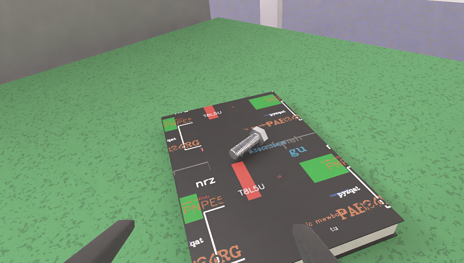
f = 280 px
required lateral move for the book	Right
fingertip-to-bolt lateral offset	2 centimetres right
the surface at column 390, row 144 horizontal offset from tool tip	16 centimetres right
